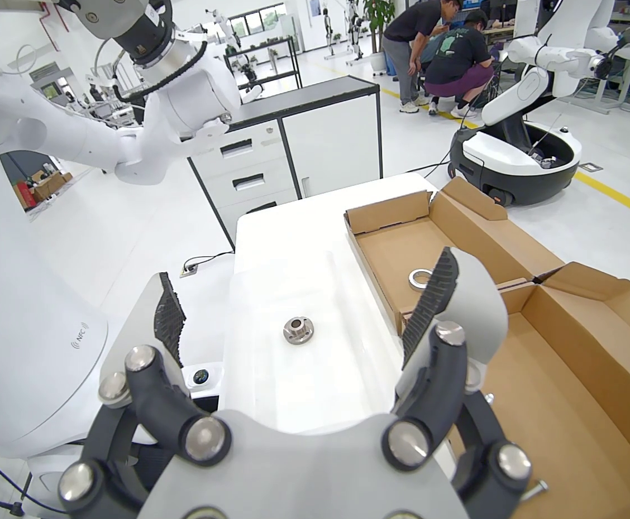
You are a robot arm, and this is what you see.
**So how far away from us is the point at (452, 188) in this picture?**
Roughly 65.2 cm.

**Need depth of the point at (541, 210) from the camera.**
161.3 cm, roughly.

**Is the point at (146, 58) more than 50 cm from where the picture was taken? (Y/N)**
N

**Taking depth into account, what's the distance between the point at (158, 279) and the point at (146, 58)?**
My estimate is 34.0 cm.

**Camera-to-point at (550, 47) range?**
Roughly 105.2 cm.

**in the picture how much farther away the point at (220, 389) is than the point at (158, 279)**
Just about 33.7 cm.

**Quick check: how far is the point at (220, 389) from the point at (550, 47)?**
roughly 173.5 cm

